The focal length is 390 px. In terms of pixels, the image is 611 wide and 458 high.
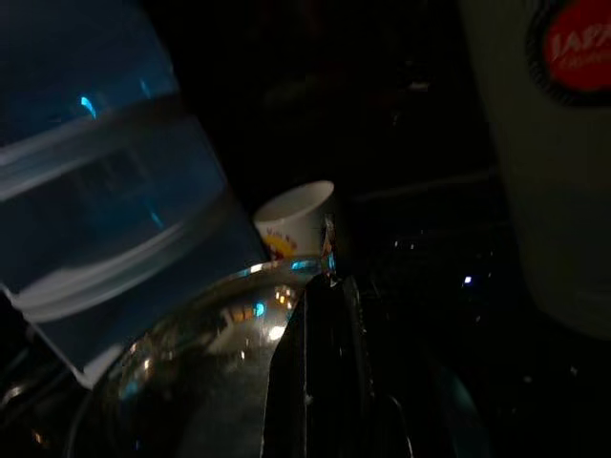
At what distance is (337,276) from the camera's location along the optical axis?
3.96 inches

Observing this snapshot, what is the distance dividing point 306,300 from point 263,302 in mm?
138

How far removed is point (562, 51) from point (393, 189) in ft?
0.94

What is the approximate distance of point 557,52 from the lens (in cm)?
15.8

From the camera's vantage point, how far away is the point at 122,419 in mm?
183

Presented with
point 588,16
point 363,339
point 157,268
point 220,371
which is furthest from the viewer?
point 157,268

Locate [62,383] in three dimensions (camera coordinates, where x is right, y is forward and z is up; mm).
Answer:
(-318, 502, -207)

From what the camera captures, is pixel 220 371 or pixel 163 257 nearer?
pixel 220 371

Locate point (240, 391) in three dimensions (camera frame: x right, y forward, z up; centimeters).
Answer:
(-3.3, 19.3, -8.4)

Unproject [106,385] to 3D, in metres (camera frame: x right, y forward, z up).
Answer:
(-0.101, 0.194, -0.081)

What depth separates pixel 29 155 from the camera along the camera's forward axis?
1.102 ft

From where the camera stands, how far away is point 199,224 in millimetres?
418

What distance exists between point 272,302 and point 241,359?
3.4 cm

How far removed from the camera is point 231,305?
0.741ft

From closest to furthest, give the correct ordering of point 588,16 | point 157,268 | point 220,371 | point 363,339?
point 363,339
point 588,16
point 220,371
point 157,268

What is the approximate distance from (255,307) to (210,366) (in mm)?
40

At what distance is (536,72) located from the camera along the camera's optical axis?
0.17m

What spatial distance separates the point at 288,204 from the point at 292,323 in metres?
0.40

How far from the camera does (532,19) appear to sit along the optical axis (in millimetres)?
158

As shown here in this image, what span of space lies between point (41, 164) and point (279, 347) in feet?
1.17

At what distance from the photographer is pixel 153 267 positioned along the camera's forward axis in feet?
1.27

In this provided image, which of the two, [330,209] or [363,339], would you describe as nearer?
[363,339]

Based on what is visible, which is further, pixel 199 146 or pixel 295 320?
pixel 199 146
